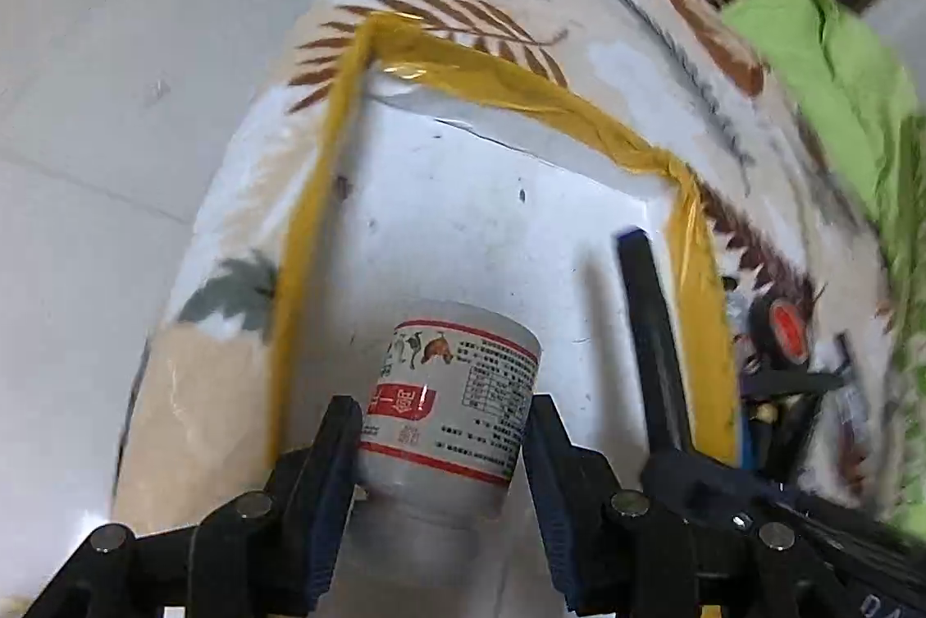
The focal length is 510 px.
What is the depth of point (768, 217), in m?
0.332
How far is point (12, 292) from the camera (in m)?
0.461
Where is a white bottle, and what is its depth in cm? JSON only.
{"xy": [453, 393], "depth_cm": 10.1}
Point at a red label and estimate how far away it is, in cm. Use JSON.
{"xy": [394, 400], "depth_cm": 10.6}
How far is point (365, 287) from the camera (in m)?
0.180
